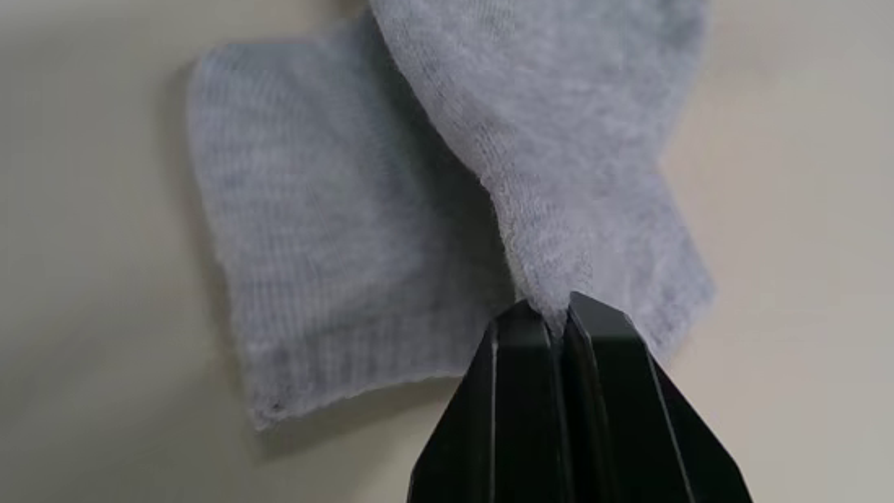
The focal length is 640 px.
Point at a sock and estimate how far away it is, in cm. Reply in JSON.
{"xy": [357, 244], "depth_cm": 11.2}
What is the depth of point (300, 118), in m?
0.116
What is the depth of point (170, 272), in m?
0.096
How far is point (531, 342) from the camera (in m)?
0.080
